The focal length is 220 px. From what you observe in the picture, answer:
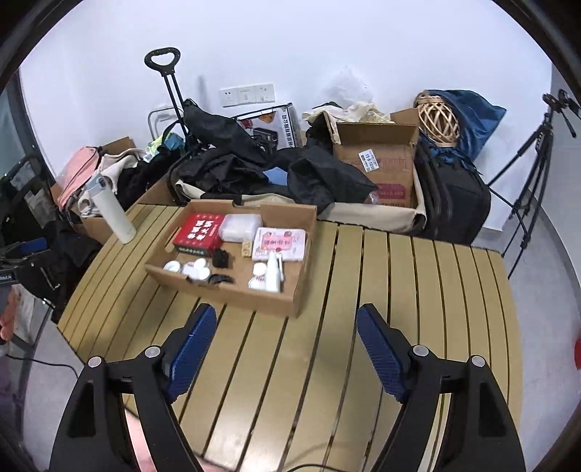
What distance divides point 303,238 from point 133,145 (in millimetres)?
1311

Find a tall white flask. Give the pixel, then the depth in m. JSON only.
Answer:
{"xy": [113, 211], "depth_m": 0.464}

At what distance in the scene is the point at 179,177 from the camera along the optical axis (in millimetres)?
661

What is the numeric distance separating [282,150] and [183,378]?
0.754m

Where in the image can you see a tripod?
[534,174]

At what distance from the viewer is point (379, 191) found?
22.20 inches

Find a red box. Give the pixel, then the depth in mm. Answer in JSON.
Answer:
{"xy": [198, 230], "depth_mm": 480}

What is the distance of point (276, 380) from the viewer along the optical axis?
11.72 inches

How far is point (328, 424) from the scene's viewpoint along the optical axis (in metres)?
0.242

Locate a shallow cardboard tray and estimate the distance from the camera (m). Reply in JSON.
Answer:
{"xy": [232, 296], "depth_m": 0.352}

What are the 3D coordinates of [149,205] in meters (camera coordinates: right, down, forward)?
(-0.467, -0.140, 0.651)

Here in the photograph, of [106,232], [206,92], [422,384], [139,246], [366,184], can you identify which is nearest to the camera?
[422,384]

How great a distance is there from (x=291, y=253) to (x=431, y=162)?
1.608 ft

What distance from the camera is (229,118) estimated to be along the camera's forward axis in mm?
731

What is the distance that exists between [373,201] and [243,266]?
338 millimetres

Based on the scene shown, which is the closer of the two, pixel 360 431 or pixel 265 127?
pixel 360 431

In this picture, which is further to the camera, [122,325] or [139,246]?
[139,246]

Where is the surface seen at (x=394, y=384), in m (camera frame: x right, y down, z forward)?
(0.041, 0.053, 0.066)

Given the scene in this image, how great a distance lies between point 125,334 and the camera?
35.3 centimetres

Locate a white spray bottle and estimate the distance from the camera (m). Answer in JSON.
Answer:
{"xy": [272, 274], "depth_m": 0.397}

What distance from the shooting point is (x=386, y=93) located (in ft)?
2.059

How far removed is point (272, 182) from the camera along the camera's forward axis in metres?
0.708

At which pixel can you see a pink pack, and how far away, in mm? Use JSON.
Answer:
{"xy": [280, 243], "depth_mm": 448}
